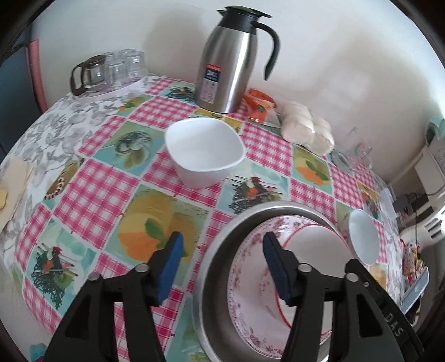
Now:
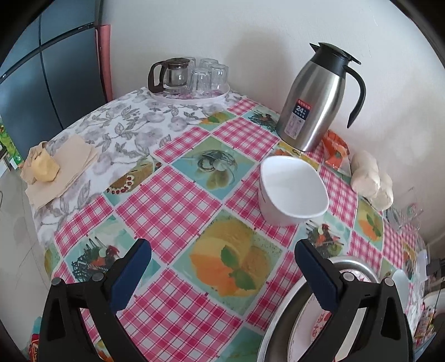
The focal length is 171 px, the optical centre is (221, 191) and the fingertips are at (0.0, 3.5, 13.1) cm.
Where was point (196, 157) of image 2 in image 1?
[114, 144]
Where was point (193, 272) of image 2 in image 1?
[124, 251]
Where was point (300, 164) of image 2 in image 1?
[209, 122]
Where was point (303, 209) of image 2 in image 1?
[215, 163]
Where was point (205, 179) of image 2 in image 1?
[122, 161]
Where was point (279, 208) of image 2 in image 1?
[187, 167]
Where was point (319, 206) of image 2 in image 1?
[234, 156]
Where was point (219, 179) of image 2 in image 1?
[135, 157]
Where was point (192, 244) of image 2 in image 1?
[118, 224]
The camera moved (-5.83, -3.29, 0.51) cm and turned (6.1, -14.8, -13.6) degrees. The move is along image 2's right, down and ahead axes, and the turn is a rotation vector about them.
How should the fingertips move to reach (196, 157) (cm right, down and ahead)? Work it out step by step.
In image 1: (114, 144)
Lens distortion: too large to triangulate
Depth by eye ≈ 32.2 cm
Right of the camera ≈ -4.9 cm
Down from the camera ≈ -6.5 cm
From the fingertips = (right, down, depth) - fingertips = (-4.9, -6.5, 32.2) - (0.0, 3.5, 13.1) = (-4.9, -10.0, 19.1) cm
Is that point where the fingertips would close? no
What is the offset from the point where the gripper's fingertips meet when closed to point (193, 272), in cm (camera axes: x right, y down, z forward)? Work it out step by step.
In image 1: (124, 251)
Lens distortion: too large to triangulate
Depth by eye ≈ 20.5 cm
Right of the camera ≈ -3.7 cm
Down from the camera ≈ 10.6 cm
From the fingertips = (right, down, depth) - fingertips = (-3.7, 10.6, 20.5) - (0.0, 3.5, 13.1) = (-3.7, 7.1, 7.4) cm
Is that point where the fingertips would close? no
